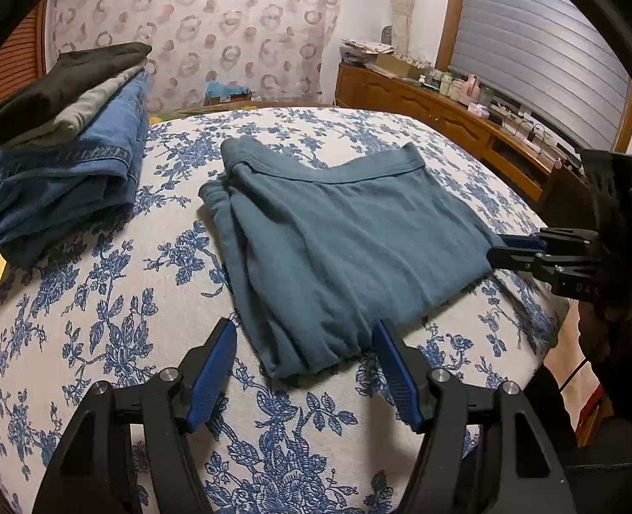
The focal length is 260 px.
Prompt: Which has the lower depth value, the cluttered wooden dresser at column 457, row 106 or point column 108, row 360?
Response: point column 108, row 360

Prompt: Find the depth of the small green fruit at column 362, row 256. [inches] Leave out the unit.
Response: no small green fruit visible

Prompt: Which one is more in the foreground, point column 464, row 95 or point column 186, row 327?
Response: point column 186, row 327

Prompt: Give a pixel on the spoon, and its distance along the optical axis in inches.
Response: spoon not found

Prompt: Find the floral bed cover and give the pixel.
Response: column 123, row 315

